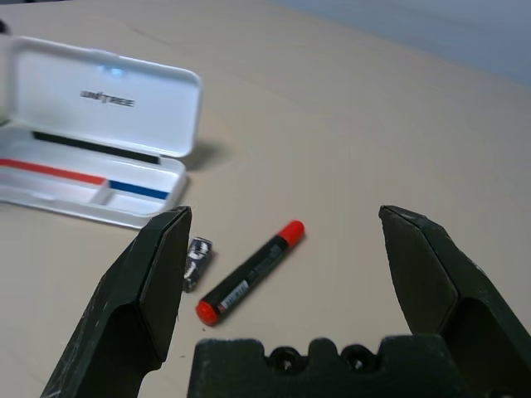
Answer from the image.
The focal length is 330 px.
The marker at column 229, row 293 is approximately 1.8 centimeters in width.
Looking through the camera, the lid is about 32.9 centimeters away.
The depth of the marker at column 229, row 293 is 22.9 centimeters.
